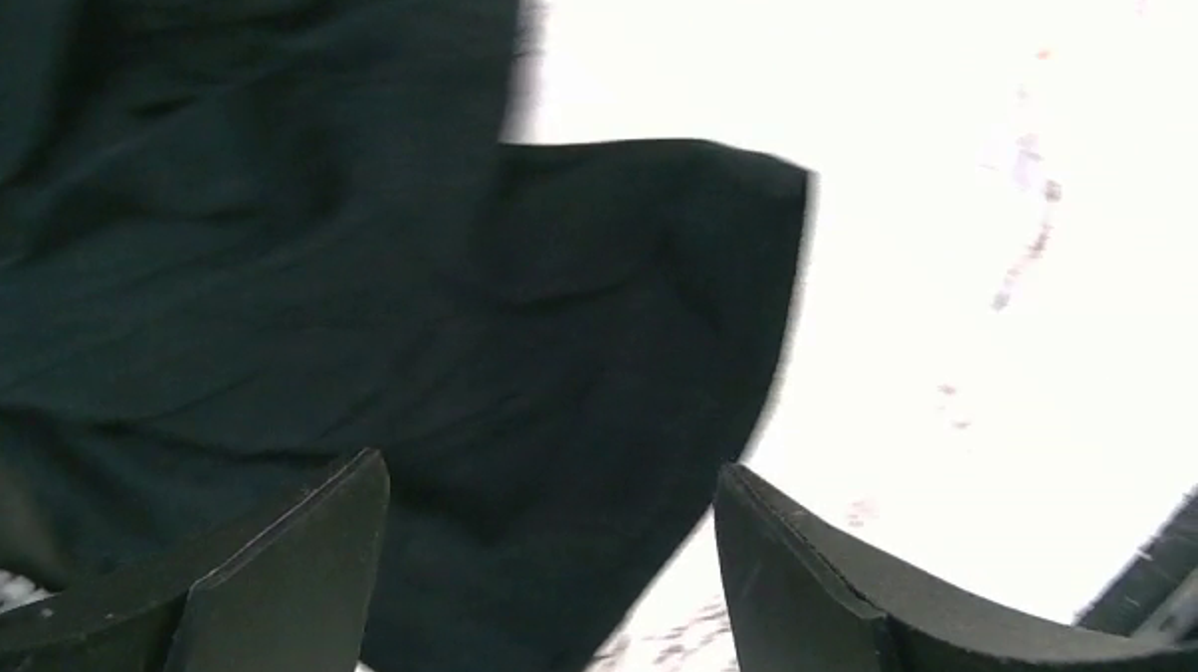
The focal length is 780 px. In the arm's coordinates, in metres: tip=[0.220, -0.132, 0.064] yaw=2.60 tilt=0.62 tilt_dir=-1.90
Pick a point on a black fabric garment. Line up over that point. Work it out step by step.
Black fabric garment: pixel (239, 239)
Where the gripper would land: (569, 415)
Gap right in the image ≈ -0.078 m
Gap up in the image ≈ 0.043 m
Image right, in the arm's axes = (cos(yaw), sin(yaw)) = (cos(2.60), sin(2.60)) = (-0.857, 0.516)
Image up, in the arm's axes = (-sin(yaw), cos(yaw)) = (-0.516, -0.857)
Move = gap right × image right + gap up × image up = -0.078 × (-0.857, 0.516) + 0.043 × (-0.516, -0.857) = (0.045, -0.077) m
Goal = tip + move = (0.220, -0.132) + (0.045, -0.077) = (0.265, -0.209) m
Distance to move = √(0.045² + (-0.077)²) = 0.089 m
Lined up before the move (within 0.02 m)? 0.089 ≥ 0.02, so no
